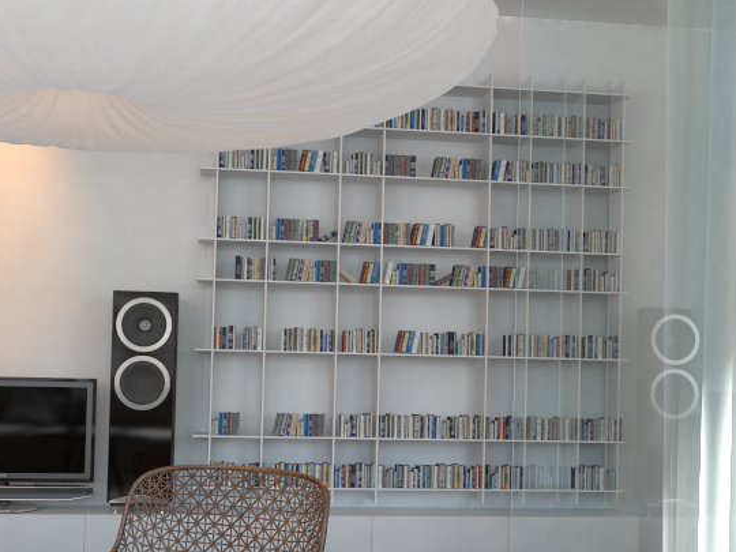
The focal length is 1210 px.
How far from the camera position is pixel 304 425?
5.63 meters

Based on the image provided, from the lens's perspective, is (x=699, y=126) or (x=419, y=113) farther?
(x=419, y=113)

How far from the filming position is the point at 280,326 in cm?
586

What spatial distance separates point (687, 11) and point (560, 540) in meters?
1.43

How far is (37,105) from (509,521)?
12.6 ft

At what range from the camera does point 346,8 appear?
1739 mm

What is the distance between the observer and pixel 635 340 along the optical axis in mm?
2622

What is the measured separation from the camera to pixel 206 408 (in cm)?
578

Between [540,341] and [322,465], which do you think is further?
[322,465]

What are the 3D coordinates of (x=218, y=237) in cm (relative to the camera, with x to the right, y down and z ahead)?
(-69, -18, 564)

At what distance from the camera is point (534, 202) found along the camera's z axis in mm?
3549

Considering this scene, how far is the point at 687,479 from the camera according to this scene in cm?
229

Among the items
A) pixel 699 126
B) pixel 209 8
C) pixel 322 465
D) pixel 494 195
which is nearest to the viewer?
pixel 209 8

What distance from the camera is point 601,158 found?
2922 millimetres

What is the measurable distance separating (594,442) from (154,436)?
9.78 ft

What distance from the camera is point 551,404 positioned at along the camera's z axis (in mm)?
3283

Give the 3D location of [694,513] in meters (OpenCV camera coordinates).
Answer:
(0.62, 0.45, 2.25)

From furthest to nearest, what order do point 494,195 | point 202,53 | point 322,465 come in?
point 494,195
point 322,465
point 202,53

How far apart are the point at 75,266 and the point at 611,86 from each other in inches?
139

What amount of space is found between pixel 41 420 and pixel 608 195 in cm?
346

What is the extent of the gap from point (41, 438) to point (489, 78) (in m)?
2.70

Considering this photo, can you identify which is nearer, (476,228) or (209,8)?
(209,8)

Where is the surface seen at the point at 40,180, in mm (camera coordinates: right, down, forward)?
(-1546, -447, 5772)
